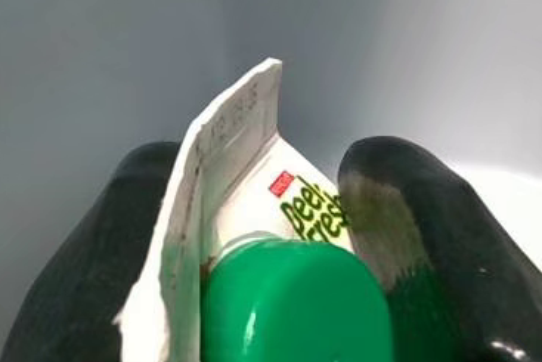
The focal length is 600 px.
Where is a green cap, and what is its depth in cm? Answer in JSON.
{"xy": [297, 350], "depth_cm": 6.6}
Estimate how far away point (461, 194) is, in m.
0.073
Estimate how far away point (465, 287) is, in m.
0.061
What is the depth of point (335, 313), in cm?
6.9
